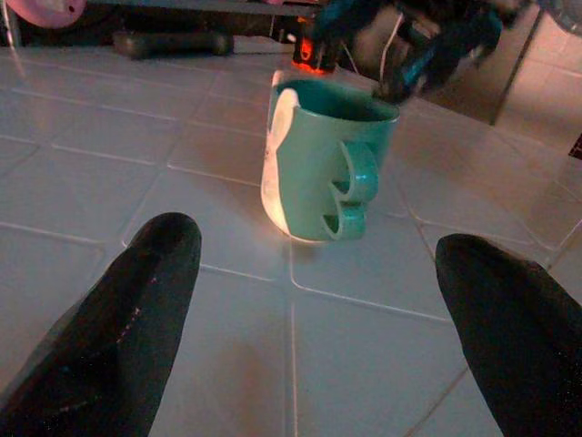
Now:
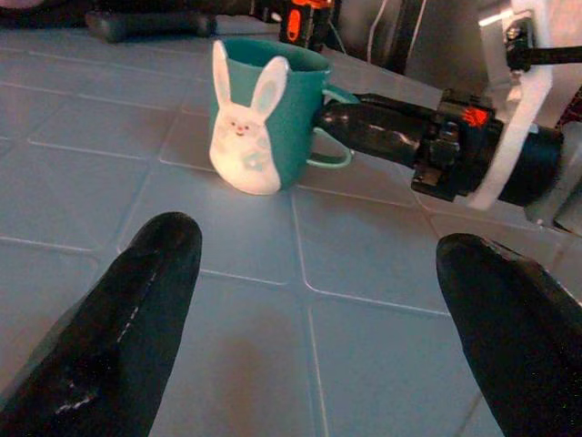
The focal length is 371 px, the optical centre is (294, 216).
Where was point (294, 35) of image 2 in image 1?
[307, 55]
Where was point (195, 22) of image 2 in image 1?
[213, 41]
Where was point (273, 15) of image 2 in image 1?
[288, 36]
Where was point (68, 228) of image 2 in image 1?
[80, 222]
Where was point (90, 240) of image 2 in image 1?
[98, 233]
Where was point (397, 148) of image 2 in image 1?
moved
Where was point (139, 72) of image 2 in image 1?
[158, 86]
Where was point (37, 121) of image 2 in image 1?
[61, 128]
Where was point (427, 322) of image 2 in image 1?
[405, 321]
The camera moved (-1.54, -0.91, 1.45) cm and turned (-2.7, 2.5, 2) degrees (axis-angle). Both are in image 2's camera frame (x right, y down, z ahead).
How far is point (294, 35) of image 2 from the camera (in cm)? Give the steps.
In image 1: (307, 55)
Lens distortion: small
With the camera's turn undone = (307, 55) rotated by (2.7, -2.5, -2) degrees = (285, 34)
Parallax in x = 285 - 294 = -9 px, too small to triangulate
Depth by eye ≈ 64.9 cm
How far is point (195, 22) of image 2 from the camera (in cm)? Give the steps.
In image 1: (213, 41)
Lens distortion: small
With the camera's turn undone = (213, 41) rotated by (2.7, -2.5, -2) degrees = (187, 20)
Parallax in x = 187 - 195 = -8 px, too small to triangulate
Depth by eye ≈ 61.0 cm
